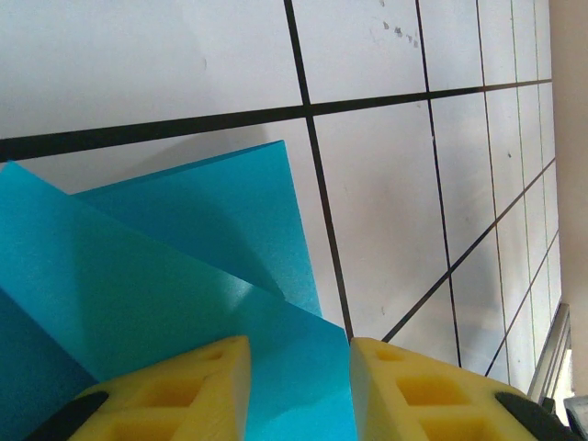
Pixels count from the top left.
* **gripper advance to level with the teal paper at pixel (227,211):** 1cm.
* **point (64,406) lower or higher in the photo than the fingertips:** Lower.
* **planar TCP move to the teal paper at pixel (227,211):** Left: 2cm / up: 4cm.
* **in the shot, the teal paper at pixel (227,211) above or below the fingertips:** Above.
